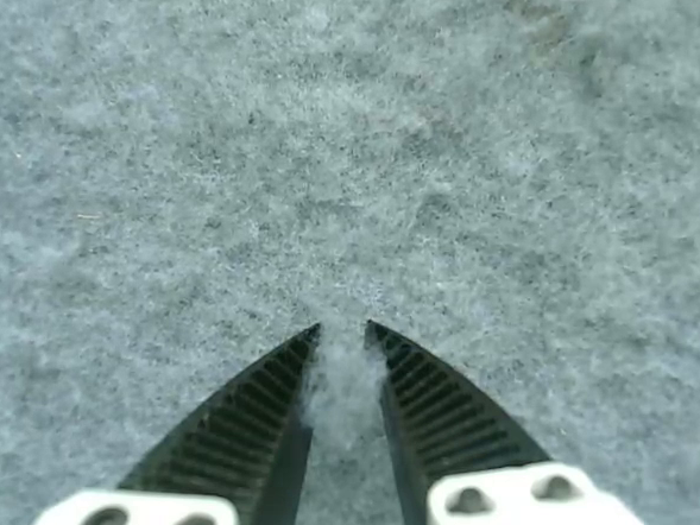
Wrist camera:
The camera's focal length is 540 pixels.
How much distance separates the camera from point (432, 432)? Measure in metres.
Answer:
0.092 m
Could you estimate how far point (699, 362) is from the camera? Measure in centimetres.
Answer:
13.0 cm
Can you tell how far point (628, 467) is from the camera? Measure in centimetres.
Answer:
12.9 cm
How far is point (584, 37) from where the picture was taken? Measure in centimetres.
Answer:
13.7 cm
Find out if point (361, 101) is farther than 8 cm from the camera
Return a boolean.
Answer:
true
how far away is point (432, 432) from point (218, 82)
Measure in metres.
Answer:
0.102 m
